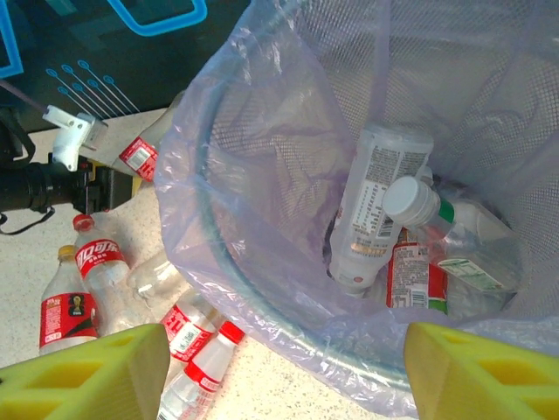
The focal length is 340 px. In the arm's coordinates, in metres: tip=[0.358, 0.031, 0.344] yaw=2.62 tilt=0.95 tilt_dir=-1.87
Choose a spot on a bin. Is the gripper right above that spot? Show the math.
Bin: at (472, 80)
Where the gripper would land: (323, 353)
Gap right in the picture ≈ 0.117 m
Gap up in the picture ≈ 0.207 m
Picture right, in the arm's axes = (cos(yaw), sin(yaw)) = (cos(2.62), sin(2.62)) = (-0.867, 0.498)
Picture up, in the arm's axes = (-sin(yaw), cos(yaw)) = (-0.498, -0.867)
Move = gap right × picture right + gap up × picture up = 0.117 × (-0.867, 0.498) + 0.207 × (-0.498, -0.867) = (-0.205, -0.121) m
Goal = tip + move = (0.358, 0.031) + (-0.205, -0.121) = (0.153, -0.090) m
Length of the move = √((-0.205)² + (-0.121)²) = 0.238 m
Lined up (within 0.02 m)? 0.238 ≥ 0.02, so no
